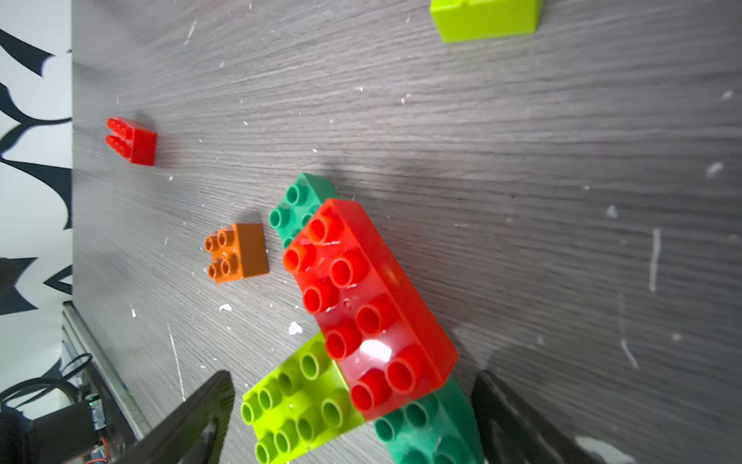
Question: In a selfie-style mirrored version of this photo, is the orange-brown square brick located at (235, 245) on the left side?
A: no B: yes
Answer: A

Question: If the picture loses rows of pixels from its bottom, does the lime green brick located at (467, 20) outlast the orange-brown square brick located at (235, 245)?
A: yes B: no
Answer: A

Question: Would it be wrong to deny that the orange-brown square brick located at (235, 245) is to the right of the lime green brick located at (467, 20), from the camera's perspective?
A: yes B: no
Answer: B

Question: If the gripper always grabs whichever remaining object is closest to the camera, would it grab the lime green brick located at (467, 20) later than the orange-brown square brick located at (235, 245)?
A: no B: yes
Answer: A

